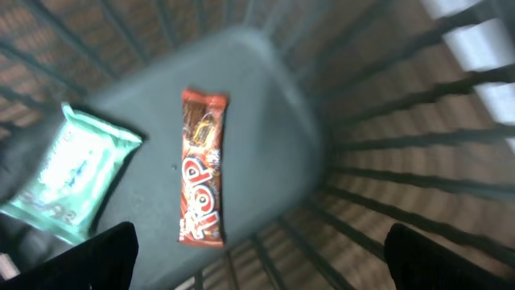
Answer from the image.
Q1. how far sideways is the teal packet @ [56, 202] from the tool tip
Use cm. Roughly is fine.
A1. 20cm to the left

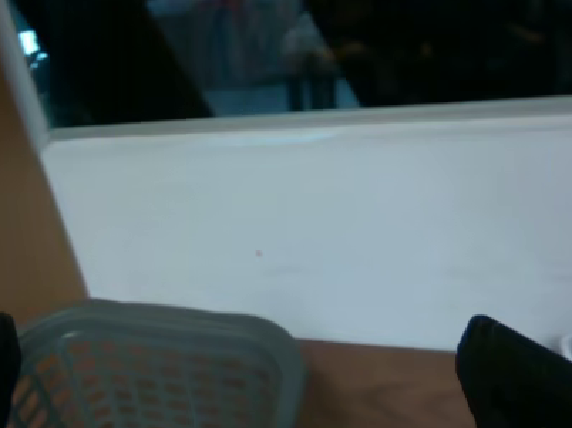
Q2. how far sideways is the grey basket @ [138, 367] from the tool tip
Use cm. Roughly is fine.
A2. 10cm to the left

